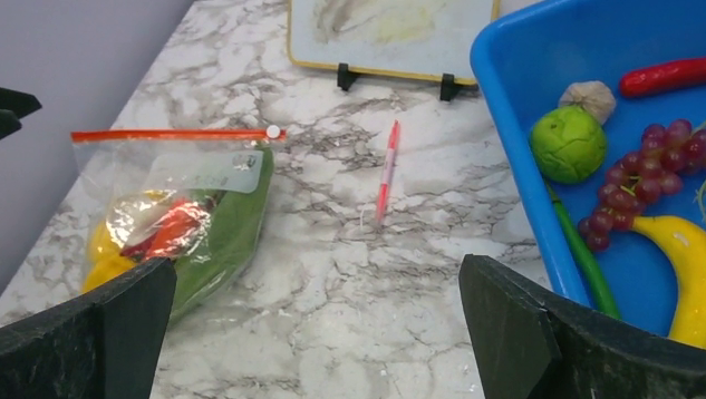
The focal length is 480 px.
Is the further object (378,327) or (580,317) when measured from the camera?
(378,327)

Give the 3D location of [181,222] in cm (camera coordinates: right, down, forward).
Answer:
(-18.9, 2.5, 52.5)

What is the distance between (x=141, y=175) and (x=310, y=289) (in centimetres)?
35.5

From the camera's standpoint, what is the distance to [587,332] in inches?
3.31

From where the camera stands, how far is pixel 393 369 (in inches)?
17.48

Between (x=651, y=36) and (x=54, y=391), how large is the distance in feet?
1.738

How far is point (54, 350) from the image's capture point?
0.082m

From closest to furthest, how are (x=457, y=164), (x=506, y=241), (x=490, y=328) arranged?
(x=490, y=328)
(x=506, y=241)
(x=457, y=164)

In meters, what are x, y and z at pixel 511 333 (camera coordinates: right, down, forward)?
(0.036, 0.030, 0.109)

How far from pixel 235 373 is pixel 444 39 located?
1.422 feet

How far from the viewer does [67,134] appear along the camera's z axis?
31.73 inches

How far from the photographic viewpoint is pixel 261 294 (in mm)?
538

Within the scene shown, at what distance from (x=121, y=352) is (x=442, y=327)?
37.5 centimetres

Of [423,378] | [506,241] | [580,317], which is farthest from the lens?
[506,241]

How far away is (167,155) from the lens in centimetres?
63.0

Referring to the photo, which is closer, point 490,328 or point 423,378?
point 490,328

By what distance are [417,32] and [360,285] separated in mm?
303

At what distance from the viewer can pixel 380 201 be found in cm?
54.0

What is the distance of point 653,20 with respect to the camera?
442 millimetres

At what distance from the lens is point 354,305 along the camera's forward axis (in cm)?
49.2

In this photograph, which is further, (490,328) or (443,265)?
(443,265)

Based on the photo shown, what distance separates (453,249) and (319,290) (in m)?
0.147

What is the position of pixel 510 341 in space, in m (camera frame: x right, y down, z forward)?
(0.035, 0.032, 0.109)
